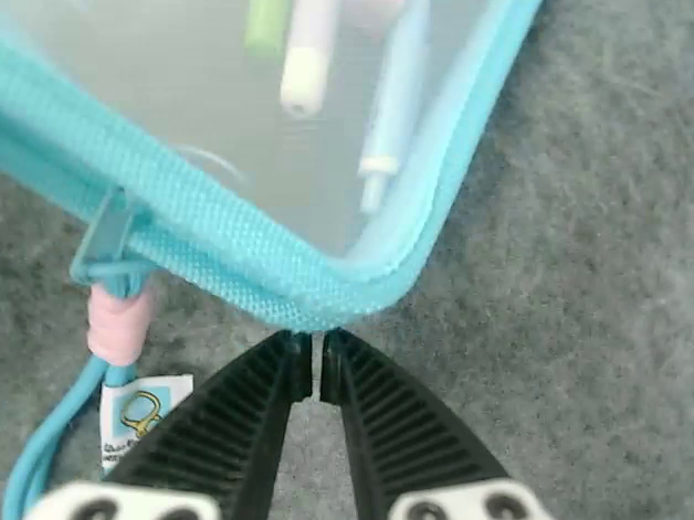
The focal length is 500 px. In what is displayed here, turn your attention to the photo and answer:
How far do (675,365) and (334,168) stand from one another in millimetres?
151

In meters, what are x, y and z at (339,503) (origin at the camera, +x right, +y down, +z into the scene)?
(-0.003, 0.088, 0.180)

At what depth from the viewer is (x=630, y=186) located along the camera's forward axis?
19.1cm

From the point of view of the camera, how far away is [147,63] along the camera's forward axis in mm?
162

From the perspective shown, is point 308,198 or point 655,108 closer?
point 308,198

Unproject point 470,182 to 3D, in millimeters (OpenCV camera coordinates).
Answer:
(46, -29, 186)

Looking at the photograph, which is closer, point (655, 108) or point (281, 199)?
point (281, 199)

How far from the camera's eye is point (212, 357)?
0.581 feet

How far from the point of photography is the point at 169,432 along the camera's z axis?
0.292 feet

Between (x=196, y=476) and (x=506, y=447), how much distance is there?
0.138 metres

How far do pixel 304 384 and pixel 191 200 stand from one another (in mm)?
55

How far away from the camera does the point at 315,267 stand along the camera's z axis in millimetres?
106

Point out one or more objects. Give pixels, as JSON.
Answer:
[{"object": "pink bead", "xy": [119, 320]}]

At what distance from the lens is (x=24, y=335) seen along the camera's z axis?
0.567 feet

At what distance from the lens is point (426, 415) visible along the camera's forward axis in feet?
0.317

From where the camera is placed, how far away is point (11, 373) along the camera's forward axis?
172mm

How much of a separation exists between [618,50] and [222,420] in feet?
0.648
